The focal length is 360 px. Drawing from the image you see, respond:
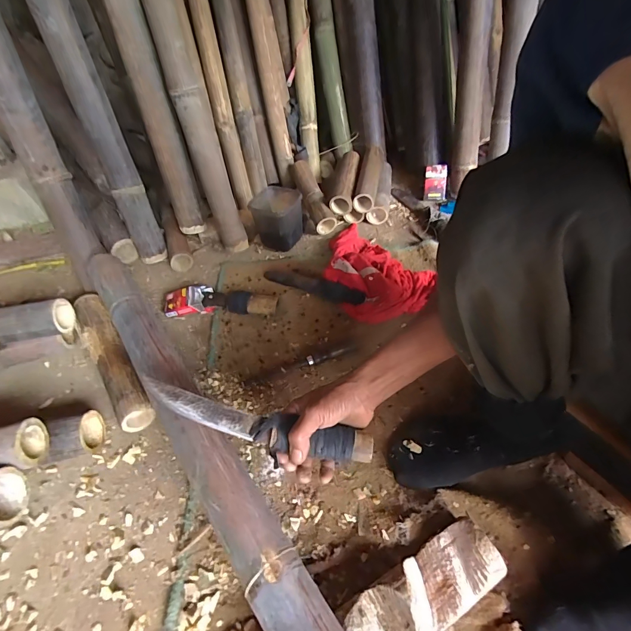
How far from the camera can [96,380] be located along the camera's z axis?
704 millimetres

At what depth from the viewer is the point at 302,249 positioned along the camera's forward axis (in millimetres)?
912

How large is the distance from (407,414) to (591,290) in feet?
1.441

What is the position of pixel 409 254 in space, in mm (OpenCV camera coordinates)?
(231, -149, 873)

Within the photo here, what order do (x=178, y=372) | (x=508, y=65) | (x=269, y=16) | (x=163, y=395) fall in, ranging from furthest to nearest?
1. (x=269, y=16)
2. (x=508, y=65)
3. (x=178, y=372)
4. (x=163, y=395)

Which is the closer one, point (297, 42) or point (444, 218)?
point (444, 218)

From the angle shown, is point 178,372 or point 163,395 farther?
point 178,372

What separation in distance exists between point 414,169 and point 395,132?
126 mm

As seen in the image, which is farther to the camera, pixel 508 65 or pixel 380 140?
pixel 380 140

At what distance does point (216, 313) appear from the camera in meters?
0.787

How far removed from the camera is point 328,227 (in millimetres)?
934

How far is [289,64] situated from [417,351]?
1.004 m

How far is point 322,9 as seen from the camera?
100.9 centimetres

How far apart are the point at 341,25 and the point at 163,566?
52.12 inches

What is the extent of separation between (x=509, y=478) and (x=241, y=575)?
1.276 feet

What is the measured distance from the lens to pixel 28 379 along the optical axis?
71.3 centimetres

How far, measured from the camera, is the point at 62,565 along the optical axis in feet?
1.627

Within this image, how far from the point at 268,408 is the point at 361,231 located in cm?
54.7

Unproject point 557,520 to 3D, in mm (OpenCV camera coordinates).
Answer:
(321, 273, 472)

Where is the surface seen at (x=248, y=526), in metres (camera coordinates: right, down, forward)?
(-0.076, 0.240, 0.404)

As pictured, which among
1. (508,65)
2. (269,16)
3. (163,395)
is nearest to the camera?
(163,395)

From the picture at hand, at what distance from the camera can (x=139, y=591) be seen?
1.535 ft

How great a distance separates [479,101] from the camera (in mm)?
877
